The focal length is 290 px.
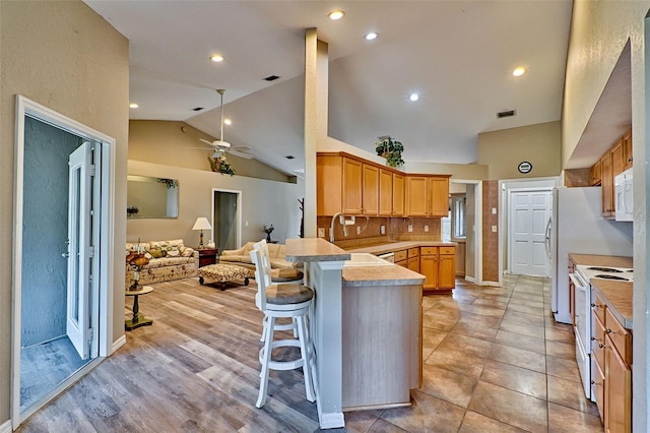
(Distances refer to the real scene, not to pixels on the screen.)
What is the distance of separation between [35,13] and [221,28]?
1.44 metres

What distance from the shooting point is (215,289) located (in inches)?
209

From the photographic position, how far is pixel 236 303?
14.5 feet

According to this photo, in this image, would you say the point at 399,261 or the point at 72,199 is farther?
the point at 399,261

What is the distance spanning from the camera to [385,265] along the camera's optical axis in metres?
2.46

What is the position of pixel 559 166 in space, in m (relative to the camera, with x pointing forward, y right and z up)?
(5.00, 3.98, 0.86)

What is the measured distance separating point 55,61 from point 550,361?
464 centimetres

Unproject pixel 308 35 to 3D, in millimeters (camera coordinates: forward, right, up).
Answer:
(3148, -180, 1944)

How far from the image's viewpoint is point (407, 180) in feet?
16.5

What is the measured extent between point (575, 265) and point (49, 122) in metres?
4.63

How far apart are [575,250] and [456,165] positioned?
252 centimetres

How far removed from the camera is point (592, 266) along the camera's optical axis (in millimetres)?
2520

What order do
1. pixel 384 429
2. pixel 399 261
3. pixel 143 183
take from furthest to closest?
pixel 143 183 → pixel 399 261 → pixel 384 429

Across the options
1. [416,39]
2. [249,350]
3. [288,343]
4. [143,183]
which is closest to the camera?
[288,343]

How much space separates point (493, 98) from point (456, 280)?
3419 mm

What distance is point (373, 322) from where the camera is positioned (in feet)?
6.30

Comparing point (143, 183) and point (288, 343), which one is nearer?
point (288, 343)

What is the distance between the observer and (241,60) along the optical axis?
365cm

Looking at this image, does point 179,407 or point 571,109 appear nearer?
point 179,407

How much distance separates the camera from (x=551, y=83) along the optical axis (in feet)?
14.1

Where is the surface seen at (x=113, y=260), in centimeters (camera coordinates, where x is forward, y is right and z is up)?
(278, -200, -42)

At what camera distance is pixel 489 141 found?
221 inches

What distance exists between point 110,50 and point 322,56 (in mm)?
2129
